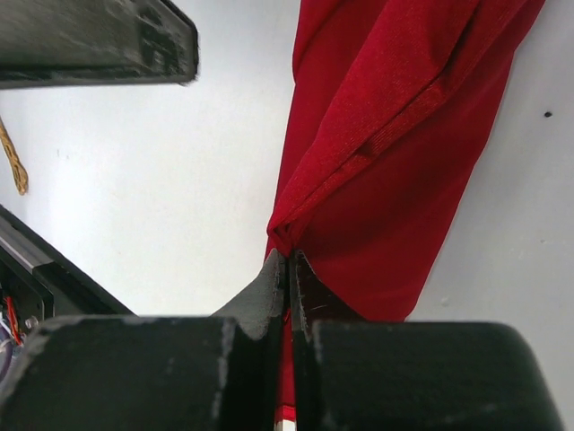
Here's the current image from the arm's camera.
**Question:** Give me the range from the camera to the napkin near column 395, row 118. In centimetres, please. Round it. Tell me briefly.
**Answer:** Maybe 14 centimeters.

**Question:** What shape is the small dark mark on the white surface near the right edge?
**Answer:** Roughly round, like a dot

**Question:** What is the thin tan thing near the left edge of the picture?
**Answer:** A short piece of twisted cord or rope

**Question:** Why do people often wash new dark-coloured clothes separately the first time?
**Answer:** Loose dye can come out in the wash and stain lighter clothes.

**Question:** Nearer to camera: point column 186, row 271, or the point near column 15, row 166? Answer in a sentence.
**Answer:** Point column 186, row 271 is nearer.

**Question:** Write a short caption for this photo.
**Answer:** Gripper pinching a red cloth

